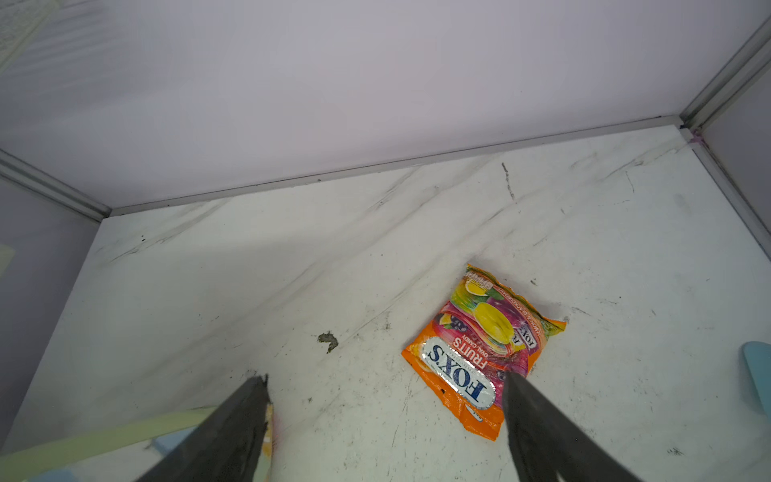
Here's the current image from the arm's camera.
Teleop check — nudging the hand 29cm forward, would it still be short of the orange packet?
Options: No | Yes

No

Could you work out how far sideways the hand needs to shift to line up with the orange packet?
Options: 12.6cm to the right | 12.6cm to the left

12.6cm to the right

